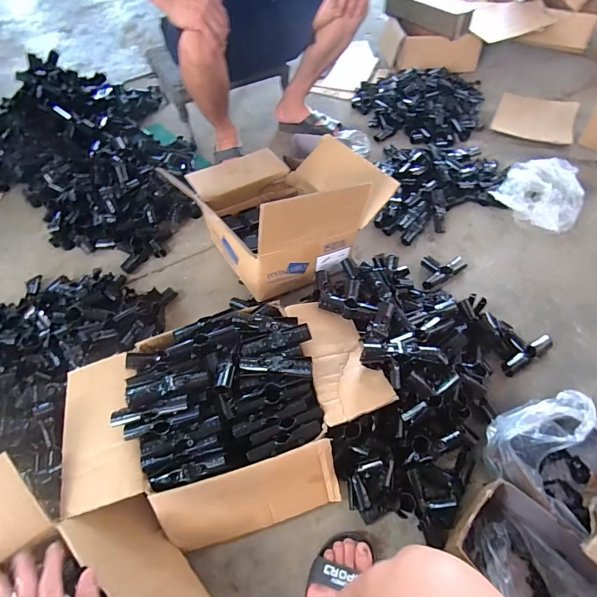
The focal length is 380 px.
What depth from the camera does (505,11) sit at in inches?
62.15

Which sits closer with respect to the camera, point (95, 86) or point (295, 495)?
point (295, 495)

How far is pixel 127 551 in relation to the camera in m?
0.59

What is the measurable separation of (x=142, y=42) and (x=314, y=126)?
134.0cm

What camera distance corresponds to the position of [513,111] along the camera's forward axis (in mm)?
1468

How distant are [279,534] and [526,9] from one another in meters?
2.13

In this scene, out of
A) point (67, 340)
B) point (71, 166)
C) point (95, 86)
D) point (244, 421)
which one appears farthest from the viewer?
point (95, 86)

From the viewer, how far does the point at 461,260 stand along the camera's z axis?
3.315ft

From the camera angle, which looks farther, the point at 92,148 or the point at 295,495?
the point at 92,148

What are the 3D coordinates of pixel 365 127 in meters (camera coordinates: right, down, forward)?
(0.259, -0.666, 1.469)

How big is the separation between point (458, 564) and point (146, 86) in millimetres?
1883

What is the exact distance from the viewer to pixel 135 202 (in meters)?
1.11

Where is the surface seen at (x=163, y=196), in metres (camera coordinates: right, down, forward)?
(-0.404, -0.305, 1.134)

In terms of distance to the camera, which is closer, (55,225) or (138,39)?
(55,225)

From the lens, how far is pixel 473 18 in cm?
157.5

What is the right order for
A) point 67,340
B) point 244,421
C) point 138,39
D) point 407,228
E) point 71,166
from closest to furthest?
point 244,421 → point 67,340 → point 407,228 → point 71,166 → point 138,39

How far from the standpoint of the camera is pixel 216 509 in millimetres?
627

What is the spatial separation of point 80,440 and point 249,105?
1.34m

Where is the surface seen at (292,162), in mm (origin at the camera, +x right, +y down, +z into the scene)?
(-17, -429, 1193)

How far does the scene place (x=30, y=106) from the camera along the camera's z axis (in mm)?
1285

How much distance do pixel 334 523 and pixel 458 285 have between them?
0.64 meters

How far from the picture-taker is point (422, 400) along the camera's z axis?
2.222ft

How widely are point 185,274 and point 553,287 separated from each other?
3.172 ft
